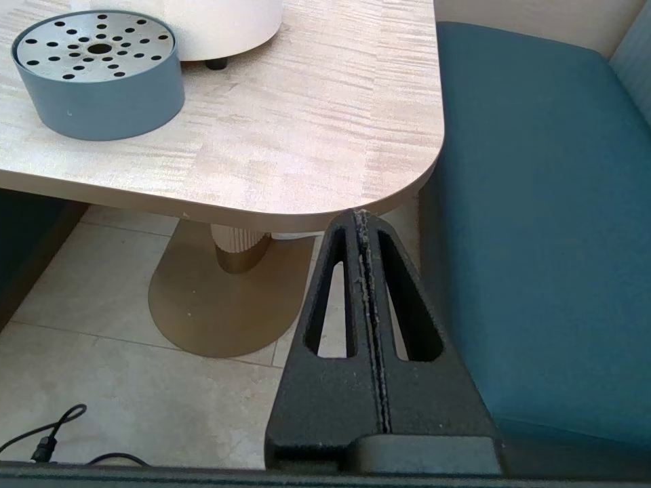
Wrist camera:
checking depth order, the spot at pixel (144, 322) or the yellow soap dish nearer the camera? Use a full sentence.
I can't answer that: there isn't a yellow soap dish in the photo.

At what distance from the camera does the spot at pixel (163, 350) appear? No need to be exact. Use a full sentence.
The depth of the spot at pixel (163, 350) is 37 inches.

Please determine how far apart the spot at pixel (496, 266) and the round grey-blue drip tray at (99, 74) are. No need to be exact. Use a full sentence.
The vector from the spot at pixel (496, 266) to the round grey-blue drip tray at (99, 74) has a length of 24 inches.

